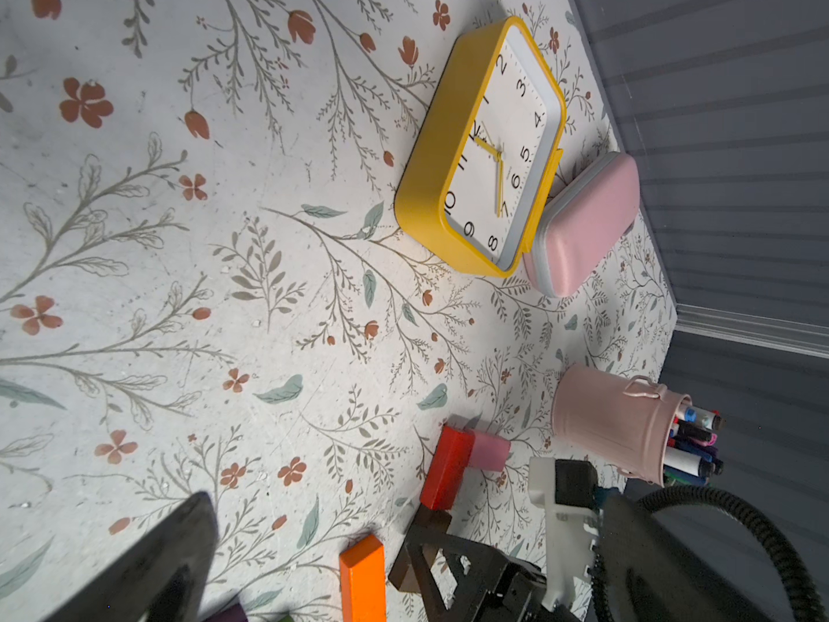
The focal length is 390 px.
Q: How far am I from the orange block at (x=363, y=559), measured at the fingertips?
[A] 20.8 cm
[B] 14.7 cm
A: A
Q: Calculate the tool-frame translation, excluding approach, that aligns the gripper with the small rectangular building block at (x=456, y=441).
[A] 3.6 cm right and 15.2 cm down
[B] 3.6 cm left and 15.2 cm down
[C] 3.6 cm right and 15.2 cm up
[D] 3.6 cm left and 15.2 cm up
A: A
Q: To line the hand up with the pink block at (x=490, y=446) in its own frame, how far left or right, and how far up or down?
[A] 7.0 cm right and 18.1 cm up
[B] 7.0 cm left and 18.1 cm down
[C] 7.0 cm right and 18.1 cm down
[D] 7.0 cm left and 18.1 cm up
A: C
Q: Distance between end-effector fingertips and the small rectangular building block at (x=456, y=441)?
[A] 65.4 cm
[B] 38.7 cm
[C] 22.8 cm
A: C
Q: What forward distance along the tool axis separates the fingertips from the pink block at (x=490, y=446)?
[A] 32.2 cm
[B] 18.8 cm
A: B
